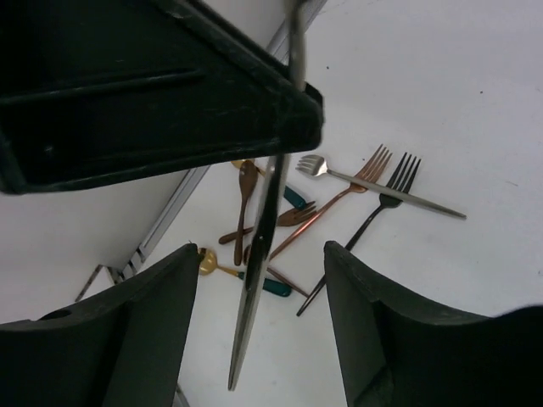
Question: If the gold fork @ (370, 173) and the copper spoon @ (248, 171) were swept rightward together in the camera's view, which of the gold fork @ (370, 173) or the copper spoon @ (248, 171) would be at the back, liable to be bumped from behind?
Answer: The copper spoon

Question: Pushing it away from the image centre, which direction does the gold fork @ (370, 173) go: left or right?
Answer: Right

